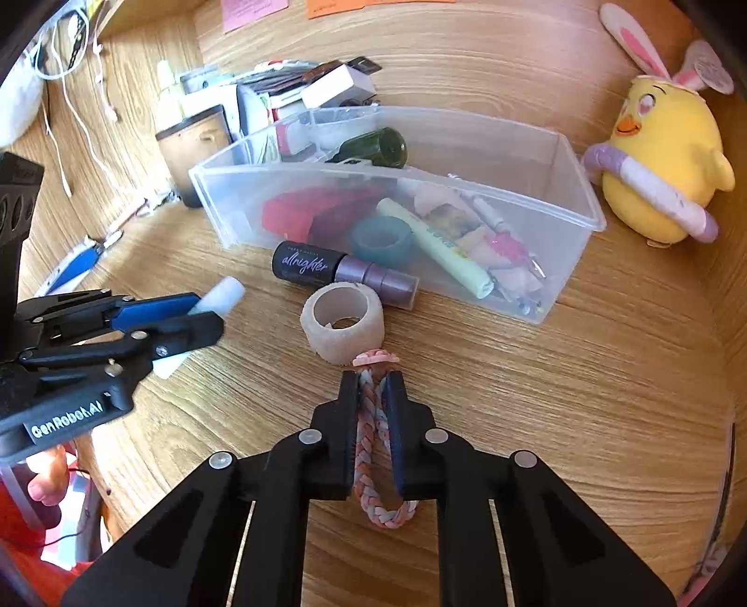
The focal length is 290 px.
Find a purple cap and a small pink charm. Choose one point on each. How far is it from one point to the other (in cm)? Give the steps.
Purple cap: at (395, 287), depth ≈ 15.2 cm
Small pink charm: at (372, 357), depth ≈ 12.1 cm
Difference in the image plane ≈ 3.4 cm
Depth difference = 15.2 - 12.1 = 3.1 cm
Total distance = √(difference in the image plane² + depth difference²) = √(3.4² + 3.1²) = 4.6 cm
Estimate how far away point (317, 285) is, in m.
0.165
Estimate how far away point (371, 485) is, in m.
0.100
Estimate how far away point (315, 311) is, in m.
0.140
